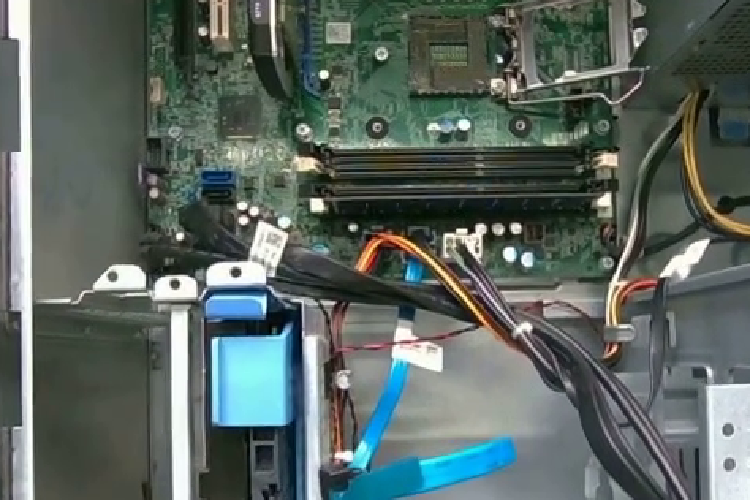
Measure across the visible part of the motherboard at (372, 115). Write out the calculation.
Physical size ≈ 24.2 cm
Opposite edges: (147, 115), (613, 115)
Size in the image = 613 - 147 = 466 px
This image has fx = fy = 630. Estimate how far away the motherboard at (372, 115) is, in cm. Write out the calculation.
Depth = focal length * physical size / size in the image = 630 * 24.2 / 466 = 32.7 cm
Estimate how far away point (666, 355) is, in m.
0.28
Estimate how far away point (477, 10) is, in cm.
32.8
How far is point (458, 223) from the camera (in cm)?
31.8
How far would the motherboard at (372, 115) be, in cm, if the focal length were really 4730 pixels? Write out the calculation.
Depth = focal length * physical size / size in the image = 4730 * 24.2 / 466 = 245.6 cm
